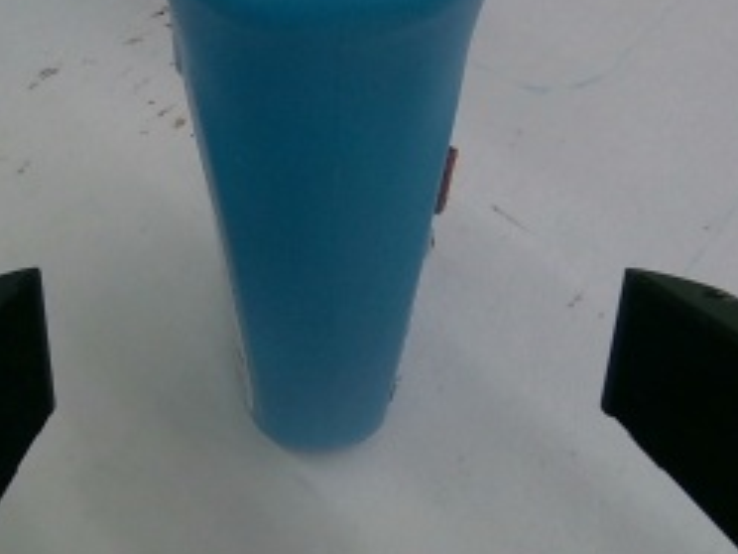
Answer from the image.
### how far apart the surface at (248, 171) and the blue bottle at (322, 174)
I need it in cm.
That's roughly 1.2 centimeters.

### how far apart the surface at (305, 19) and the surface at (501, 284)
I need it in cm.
That's roughly 17.4 centimeters.

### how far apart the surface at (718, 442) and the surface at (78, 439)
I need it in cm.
That's roughly 17.1 centimeters.

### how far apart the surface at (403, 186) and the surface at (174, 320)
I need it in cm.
That's roughly 13.8 centimeters.

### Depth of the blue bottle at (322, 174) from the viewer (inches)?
3.7 inches.

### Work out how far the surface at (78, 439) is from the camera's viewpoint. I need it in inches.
It's about 7.5 inches away.

